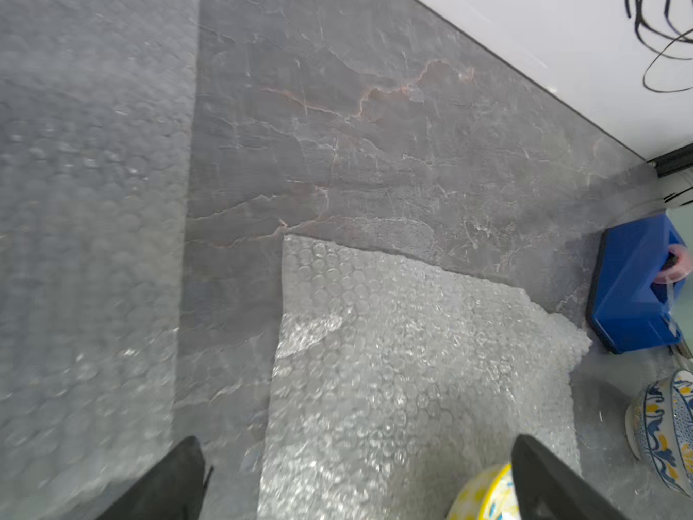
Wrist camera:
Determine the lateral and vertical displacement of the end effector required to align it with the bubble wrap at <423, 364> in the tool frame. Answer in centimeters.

right 4.9 / down 9.6

